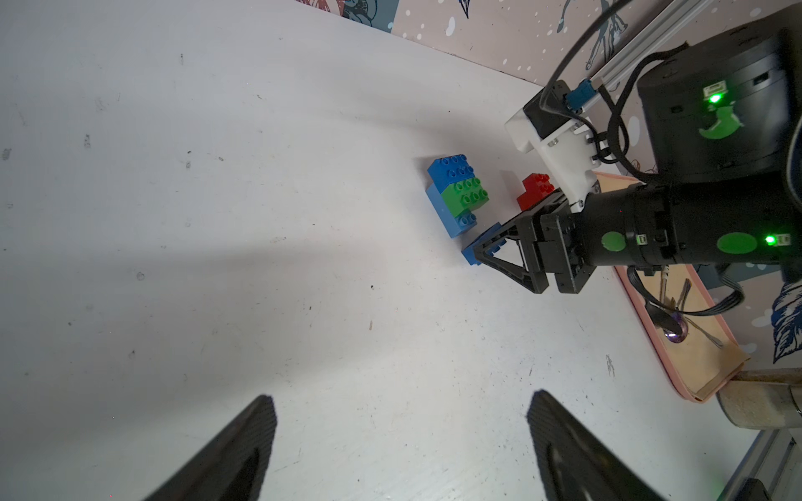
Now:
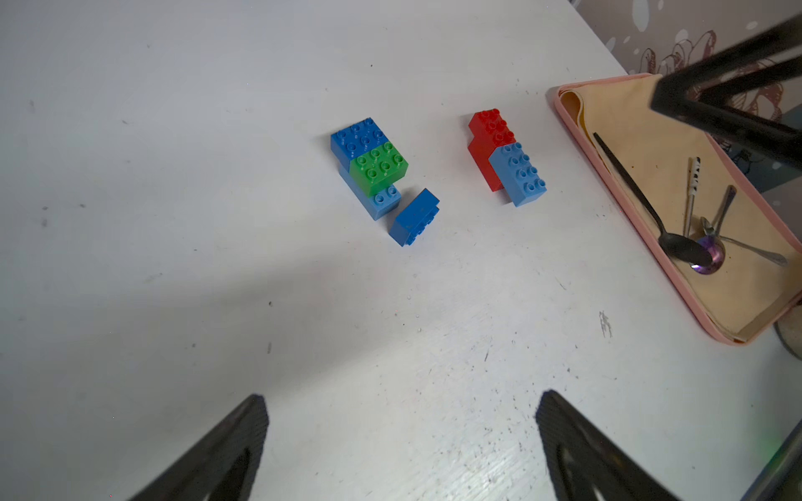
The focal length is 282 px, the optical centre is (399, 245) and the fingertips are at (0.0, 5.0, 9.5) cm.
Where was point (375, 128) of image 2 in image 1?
[466, 164]
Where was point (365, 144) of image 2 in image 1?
[460, 174]
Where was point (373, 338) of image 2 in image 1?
[449, 337]
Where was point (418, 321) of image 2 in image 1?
[482, 330]
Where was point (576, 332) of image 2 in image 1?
[591, 367]
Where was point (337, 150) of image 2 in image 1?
[437, 173]
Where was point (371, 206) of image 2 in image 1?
[453, 225]
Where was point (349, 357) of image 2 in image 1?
[432, 348]
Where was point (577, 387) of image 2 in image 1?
[592, 412]
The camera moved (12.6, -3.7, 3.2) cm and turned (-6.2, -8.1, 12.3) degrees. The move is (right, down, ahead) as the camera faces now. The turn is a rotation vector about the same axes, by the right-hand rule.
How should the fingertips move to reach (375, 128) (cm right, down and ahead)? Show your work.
Match in image 1: (466, 164)
Lens distortion: small
Corrected for the turn = (466, 164) rotated by (6.2, 8.1, -12.3) degrees = (489, 108)
Shift in x = 489 - 375 = 114 px
Pixels from centre = 489 - 399 = 90 px
Depth = (focal length · move right - pixels from centre · move ahead) / shift = (282 · 12.6 - 90 · 3.2) / 114 = (3553.2 - 288) / 114 = 3265.2 / 114 = 28.6 cm
Right of the camera ≈ -2.4 cm
Down from the camera ≈ -11.0 cm
Offset = (right, down, depth) - fingertips = (-2.4, -11.0, 28.6) - (0.0, 5.0, 9.5) = (-2.4, -16.0, 19.1) cm
Would the fingertips close on that exact spot? no
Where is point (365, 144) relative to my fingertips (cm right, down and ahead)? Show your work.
Match in image 1: (460, 174)
Lens distortion: small
Corrected for the turn = (460, 174) rotated by (6.2, 8.1, -12.3) degrees = (485, 120)
Shift in x = 485 - 365 = 120 px
Pixels from centre = 485 - 399 = 86 px
Depth = (focal length · move right - pixels from centre · move ahead) / shift = (282 · 12.6 - 86 · 3.2) / 120 = (3553.2 - 275.2) / 120 = 3278 / 120 = 27.3 cm
Right of the camera ≈ -3.3 cm
Down from the camera ≈ -9.1 cm
Offset = (right, down, depth) - fingertips = (-3.3, -9.1, 27.3) - (0.0, 5.0, 9.5) = (-3.3, -14.1, 17.8) cm
Would the fingertips close on that exact spot? no
